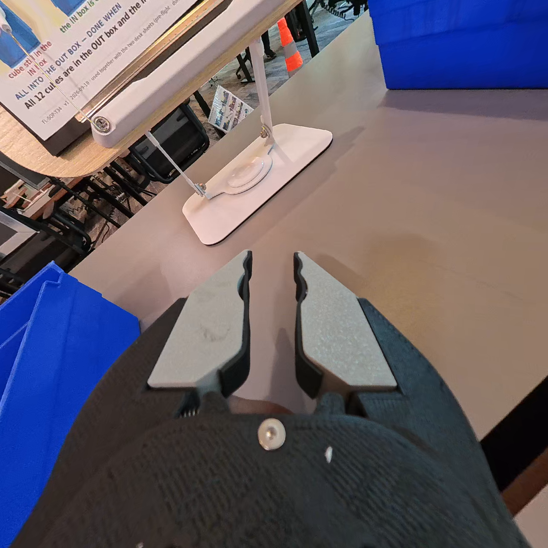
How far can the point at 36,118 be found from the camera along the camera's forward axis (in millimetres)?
181

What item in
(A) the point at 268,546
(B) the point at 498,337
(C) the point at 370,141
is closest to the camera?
(A) the point at 268,546

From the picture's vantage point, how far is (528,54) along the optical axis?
0.183 metres

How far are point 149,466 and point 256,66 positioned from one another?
34.7 centimetres

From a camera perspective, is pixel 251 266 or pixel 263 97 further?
pixel 263 97

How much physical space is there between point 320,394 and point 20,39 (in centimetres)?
30.5

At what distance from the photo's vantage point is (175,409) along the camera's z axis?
5.8 cm

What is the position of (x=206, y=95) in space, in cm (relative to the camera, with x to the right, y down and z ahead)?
(-137.8, -362.4, 467.5)

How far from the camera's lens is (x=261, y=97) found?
0.297m

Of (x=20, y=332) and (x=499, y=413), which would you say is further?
(x=20, y=332)

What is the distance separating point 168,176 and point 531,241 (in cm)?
194.6

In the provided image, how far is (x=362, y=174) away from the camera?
23.9 cm

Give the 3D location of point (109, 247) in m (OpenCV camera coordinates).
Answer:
(-0.330, -0.052, 0.460)

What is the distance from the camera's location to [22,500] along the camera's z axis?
0.099 metres

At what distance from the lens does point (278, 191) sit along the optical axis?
0.294 metres

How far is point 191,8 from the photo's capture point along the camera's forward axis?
186 mm

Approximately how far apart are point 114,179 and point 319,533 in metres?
2.620
